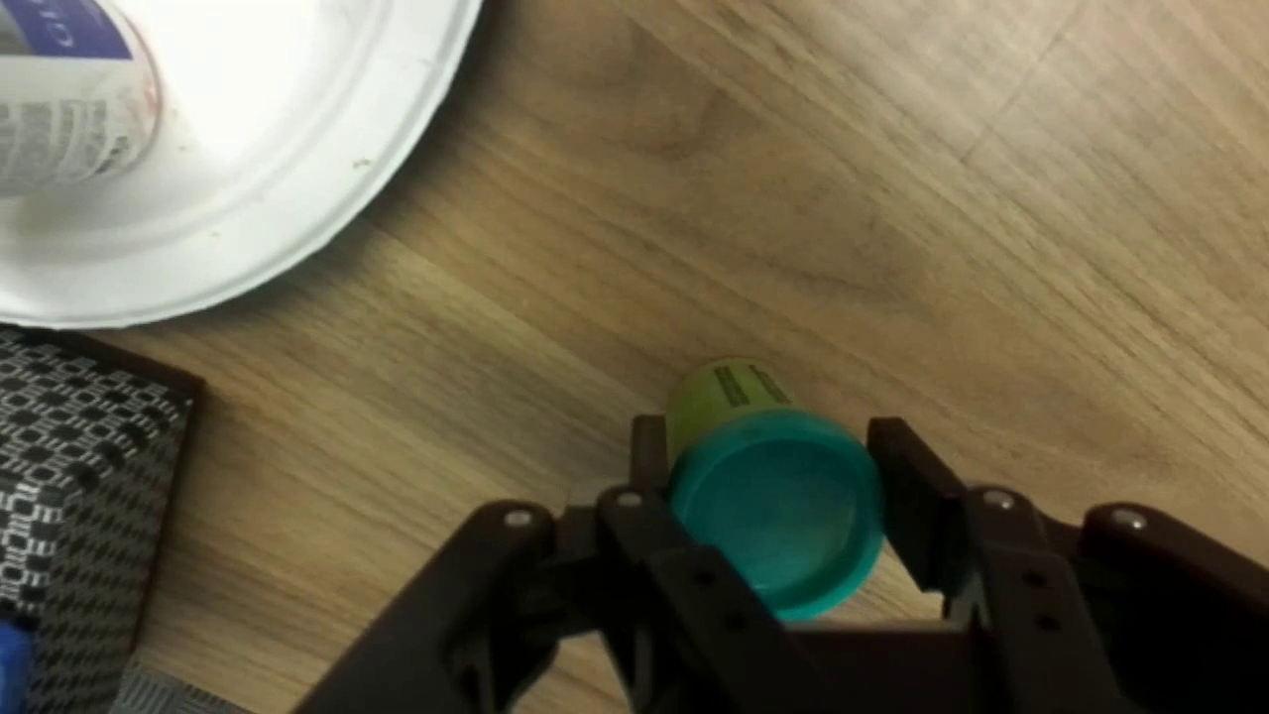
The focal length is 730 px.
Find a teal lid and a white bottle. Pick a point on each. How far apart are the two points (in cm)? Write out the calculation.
Teal lid: at (777, 484), depth ≈ 15.4 cm
White bottle: at (76, 70), depth ≈ 14.3 cm
Offset in the image plane ≈ 16.2 cm
Depth offset = 15.4 - 14.3 = 1.1 cm
Straight-line distance = sqrt(offset in the image plane^2 + depth offset^2) = sqrt(16.2^2 + 1.1^2) = 16.2 cm
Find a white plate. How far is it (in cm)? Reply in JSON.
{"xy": [305, 80], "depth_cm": 16.6}
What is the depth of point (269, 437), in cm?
20.5
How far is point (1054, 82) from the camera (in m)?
0.173
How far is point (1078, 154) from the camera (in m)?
0.179
